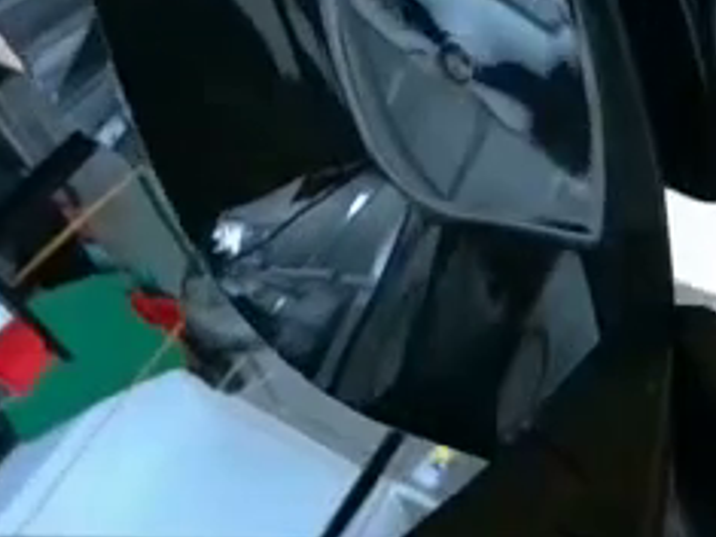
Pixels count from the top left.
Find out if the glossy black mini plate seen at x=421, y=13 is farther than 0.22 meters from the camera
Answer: no
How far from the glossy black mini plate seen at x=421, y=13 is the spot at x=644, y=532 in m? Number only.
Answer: 0.072
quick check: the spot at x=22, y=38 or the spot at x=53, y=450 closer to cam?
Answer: spot at x=22, y=38
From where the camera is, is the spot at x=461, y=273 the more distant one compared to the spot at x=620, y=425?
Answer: yes
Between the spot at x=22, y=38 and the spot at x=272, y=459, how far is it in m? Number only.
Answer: 4.787
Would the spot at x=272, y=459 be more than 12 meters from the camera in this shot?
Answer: no
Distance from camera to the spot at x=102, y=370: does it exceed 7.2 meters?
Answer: no
